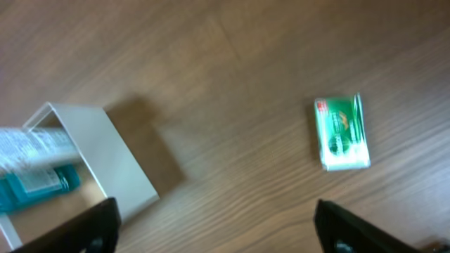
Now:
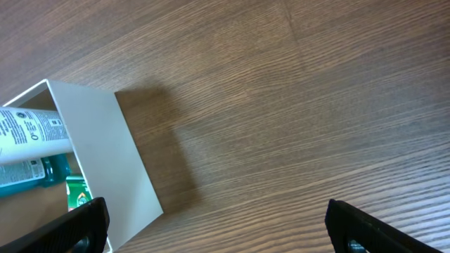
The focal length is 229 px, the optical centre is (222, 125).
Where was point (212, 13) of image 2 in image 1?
[165, 33]
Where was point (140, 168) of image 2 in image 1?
[133, 162]
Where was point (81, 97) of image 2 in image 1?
[77, 115]
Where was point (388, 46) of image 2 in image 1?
[296, 30]
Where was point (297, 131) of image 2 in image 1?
[245, 107]
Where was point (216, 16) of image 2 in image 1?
[169, 34]
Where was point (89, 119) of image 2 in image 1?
[86, 130]
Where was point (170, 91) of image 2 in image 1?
[145, 98]
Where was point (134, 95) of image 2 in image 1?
[119, 108]
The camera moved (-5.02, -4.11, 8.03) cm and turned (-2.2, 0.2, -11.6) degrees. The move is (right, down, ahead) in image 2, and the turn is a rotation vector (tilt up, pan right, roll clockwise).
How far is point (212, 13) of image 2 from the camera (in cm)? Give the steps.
Same point in image 1: (165, 33)
Lens distortion: small
Without the rotation = (165, 33) rotated by (2.2, -0.2, 11.6) degrees = (184, 13)
Parallax in x = 184 − 212 = -28 px
Pixels from centre = 184 − 222 = -38 px
Depth = (focal length × move right − pixels from centre × move ahead) / parallax = (229 × (-5.02) − (-38) × 8.03) / (-28) = (-1149.58 − (-305.14)) / (-28) = -844.44 / (-28) = 30.2 cm
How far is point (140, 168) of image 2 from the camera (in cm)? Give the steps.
Same point in image 1: (133, 162)
Lens distortion: small
Without the rotation = (133, 162) rotated by (2.2, -0.2, 11.6) degrees = (128, 134)
Parallax in y = 134 − 168 = -34 px
Pixels from centre = 134 − 125 = 9 px
Depth = (focal length × move down − pixels from centre × move ahead) / parallax = (229 × (-4.11) − 9 × 8.03) / (-34) = (-941.19 − 72.27) / (-34) = -1013.46 / (-34) = 29.8 cm
